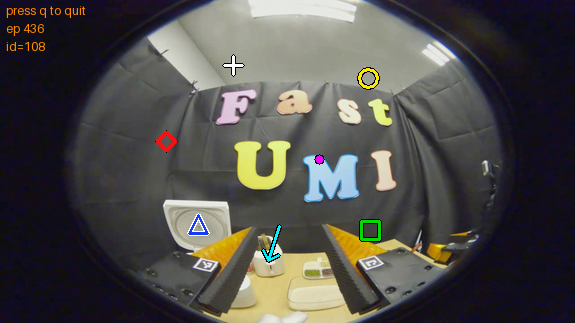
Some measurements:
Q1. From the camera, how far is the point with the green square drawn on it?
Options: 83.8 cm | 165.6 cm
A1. 83.8 cm

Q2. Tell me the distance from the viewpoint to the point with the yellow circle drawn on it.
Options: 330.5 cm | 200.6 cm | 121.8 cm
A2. 200.6 cm

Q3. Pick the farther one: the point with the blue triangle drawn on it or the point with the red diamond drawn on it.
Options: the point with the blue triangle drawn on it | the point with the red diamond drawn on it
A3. the point with the red diamond drawn on it

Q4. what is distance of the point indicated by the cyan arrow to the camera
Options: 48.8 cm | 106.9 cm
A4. 48.8 cm

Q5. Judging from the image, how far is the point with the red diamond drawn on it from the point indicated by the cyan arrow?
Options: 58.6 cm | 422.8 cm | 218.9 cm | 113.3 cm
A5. 113.3 cm

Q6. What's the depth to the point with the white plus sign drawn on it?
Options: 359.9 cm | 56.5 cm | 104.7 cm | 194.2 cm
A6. 194.2 cm

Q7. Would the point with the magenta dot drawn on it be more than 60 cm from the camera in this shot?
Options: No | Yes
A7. Yes

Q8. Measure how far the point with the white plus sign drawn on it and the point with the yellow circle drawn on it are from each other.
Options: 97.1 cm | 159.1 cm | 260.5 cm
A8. 260.5 cm

